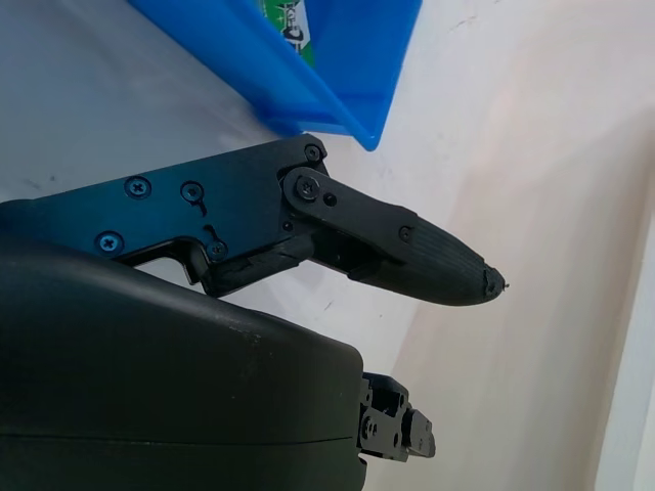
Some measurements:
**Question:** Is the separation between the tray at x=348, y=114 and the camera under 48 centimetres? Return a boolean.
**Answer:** True

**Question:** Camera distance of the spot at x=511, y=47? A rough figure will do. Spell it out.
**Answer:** Sixty centimetres

